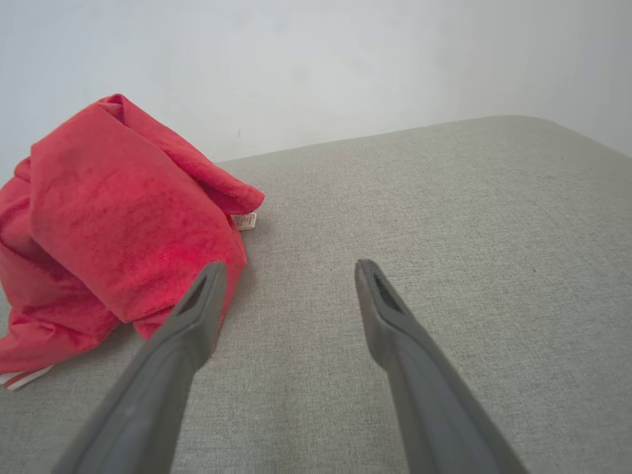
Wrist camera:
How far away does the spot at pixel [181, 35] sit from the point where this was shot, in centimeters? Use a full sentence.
The range from the camera to the spot at pixel [181, 35] is 56.6 centimeters.
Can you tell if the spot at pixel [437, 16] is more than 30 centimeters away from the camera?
yes
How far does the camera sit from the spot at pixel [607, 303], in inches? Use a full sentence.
Measured from the camera, the spot at pixel [607, 303] is 7.7 inches away.
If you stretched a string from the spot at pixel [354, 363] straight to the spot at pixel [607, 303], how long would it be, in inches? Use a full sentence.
The actual distance between the spot at pixel [354, 363] and the spot at pixel [607, 303] is close to 6.3 inches.
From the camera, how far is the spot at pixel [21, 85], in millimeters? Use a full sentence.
The camera is separated from the spot at pixel [21, 85] by 595 millimeters.
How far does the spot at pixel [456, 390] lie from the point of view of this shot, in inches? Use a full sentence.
The distance from the camera to the spot at pixel [456, 390] is 2.5 inches.
